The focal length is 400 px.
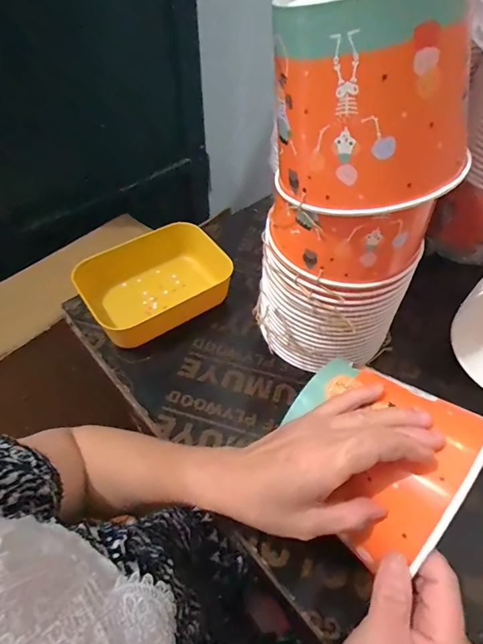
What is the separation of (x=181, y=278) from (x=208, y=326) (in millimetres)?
104

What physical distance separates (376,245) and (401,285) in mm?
105

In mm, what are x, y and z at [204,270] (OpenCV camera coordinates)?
(-58, -80, 624)

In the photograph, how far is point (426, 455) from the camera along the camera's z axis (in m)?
0.258

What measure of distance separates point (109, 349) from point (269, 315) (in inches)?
8.57

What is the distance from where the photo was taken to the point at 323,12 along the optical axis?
255 millimetres

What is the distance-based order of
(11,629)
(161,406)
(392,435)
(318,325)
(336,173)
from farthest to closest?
(161,406) → (318,325) → (336,173) → (392,435) → (11,629)

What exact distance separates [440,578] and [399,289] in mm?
272

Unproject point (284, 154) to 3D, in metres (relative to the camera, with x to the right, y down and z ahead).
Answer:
(0.037, -0.142, 0.338)

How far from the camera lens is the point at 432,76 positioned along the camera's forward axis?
0.259 metres

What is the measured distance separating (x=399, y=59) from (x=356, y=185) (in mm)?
82

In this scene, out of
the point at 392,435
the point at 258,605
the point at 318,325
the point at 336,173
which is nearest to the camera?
the point at 392,435

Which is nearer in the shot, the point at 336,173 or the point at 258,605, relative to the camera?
the point at 336,173

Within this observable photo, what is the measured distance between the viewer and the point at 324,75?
0.266 metres

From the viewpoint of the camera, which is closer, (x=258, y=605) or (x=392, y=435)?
(x=392, y=435)

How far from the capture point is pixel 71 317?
0.564 m

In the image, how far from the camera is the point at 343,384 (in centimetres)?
34.2

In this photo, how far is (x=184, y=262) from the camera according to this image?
0.625 metres

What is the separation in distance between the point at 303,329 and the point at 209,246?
0.245m

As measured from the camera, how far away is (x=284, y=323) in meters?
0.458

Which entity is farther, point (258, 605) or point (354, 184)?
point (258, 605)

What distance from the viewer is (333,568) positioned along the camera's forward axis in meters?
0.371

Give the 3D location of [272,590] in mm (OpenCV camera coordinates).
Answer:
(42, 367, 545)
